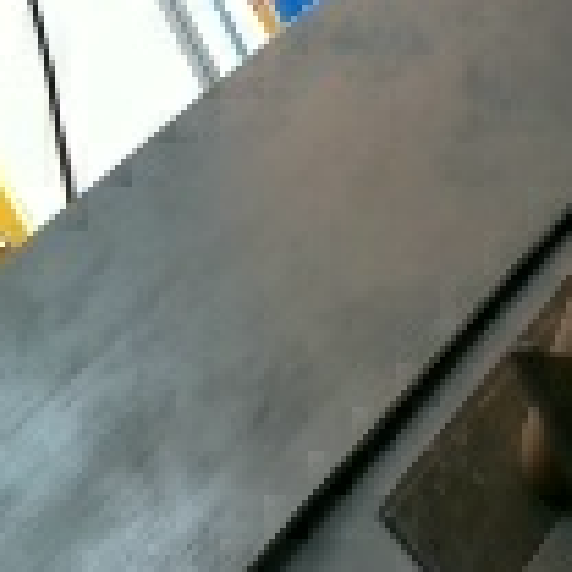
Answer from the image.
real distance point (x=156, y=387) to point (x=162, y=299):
4.0 centimeters
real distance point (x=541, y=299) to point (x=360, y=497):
10.9 centimeters
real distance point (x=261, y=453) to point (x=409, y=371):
7.3 centimeters
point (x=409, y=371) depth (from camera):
39.7 centimeters
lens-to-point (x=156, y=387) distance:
41.4 centimeters
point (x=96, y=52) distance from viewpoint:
58.4 centimeters
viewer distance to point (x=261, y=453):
38.8 centimeters
